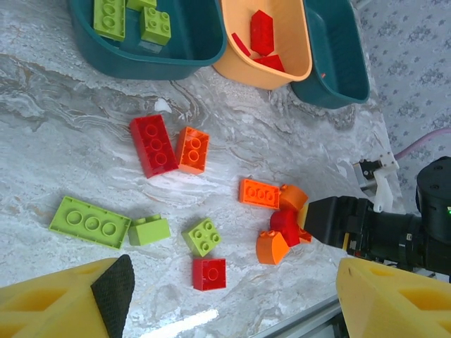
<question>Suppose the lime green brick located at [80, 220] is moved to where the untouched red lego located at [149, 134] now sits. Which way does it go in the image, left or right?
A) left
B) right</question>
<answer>B)</answer>
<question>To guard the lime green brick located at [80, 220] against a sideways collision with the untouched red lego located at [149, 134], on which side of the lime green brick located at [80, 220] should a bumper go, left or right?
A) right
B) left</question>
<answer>A)</answer>
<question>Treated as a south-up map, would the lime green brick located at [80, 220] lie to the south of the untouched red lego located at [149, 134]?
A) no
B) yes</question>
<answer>A)</answer>
